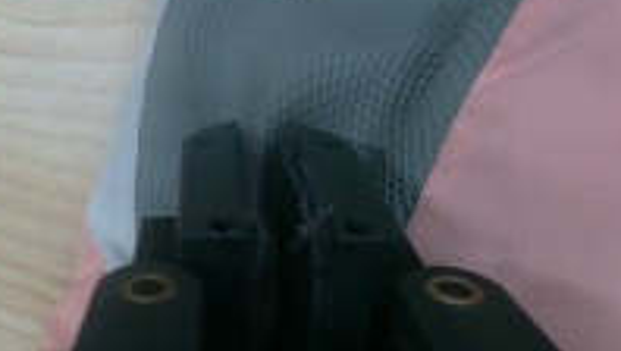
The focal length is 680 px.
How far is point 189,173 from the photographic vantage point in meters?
0.088

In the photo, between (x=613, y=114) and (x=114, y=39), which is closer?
(x=613, y=114)

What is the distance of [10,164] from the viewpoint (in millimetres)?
141

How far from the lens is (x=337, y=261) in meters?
0.077

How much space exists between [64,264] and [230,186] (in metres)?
0.065

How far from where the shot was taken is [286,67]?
0.377 ft

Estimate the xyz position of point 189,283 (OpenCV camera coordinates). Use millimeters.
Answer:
(-13, 11, 70)

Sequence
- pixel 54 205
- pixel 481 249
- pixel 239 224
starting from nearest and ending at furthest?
1. pixel 239 224
2. pixel 481 249
3. pixel 54 205

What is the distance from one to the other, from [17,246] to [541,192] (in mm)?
99

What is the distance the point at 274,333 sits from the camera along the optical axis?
8.8 centimetres

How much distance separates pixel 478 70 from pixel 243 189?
1.72 inches

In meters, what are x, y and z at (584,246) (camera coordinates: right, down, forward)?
(0.036, 0.009, 0.100)

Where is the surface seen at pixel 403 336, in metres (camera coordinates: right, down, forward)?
(0.009, 0.016, 0.071)

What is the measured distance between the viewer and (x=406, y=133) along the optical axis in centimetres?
10.8

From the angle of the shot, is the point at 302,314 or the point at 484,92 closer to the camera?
the point at 302,314

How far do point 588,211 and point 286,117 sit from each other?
0.148 feet

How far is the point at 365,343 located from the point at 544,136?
0.141 feet

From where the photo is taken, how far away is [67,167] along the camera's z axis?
0.461 ft

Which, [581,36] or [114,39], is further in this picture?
[114,39]

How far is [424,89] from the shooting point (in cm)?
11.0

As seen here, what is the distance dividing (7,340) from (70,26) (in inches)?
2.84

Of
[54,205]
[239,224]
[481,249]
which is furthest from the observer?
[54,205]

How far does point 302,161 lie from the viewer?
0.310 ft
